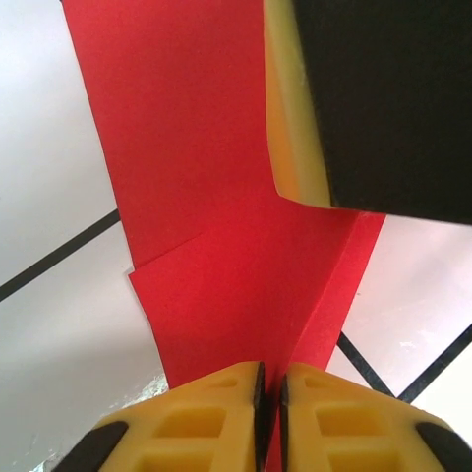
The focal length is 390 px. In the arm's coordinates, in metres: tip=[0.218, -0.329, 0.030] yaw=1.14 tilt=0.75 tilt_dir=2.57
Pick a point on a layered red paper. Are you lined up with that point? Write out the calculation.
Layered red paper: pixel (247, 274)
Spot straight below the gripper: (261, 374)
Error right in the picture ≈ -0.005 m
Error up in the picture ≈ 0.030 m
Picture right, in the arm's axes = (cos(yaw), sin(yaw)) = (cos(1.14), sin(1.14)) = (0.418, 0.909)
Picture up, in the arm's axes = (-sin(yaw), cos(yaw)) = (-0.909, 0.418)
Move = error right × picture right + error up × picture up = -0.005 × (0.418, 0.909) + 0.030 × (-0.909, 0.418) = (-0.029, 0.008) m
Goal = tip + move = (0.218, -0.329) + (-0.029, 0.008) = (0.189, -0.321) m
Length of the move = √((-0.029)² + 0.008²) = 0.030 m
Lined up (within 0.02 m)? 0.030 ≥ 0.02, so no
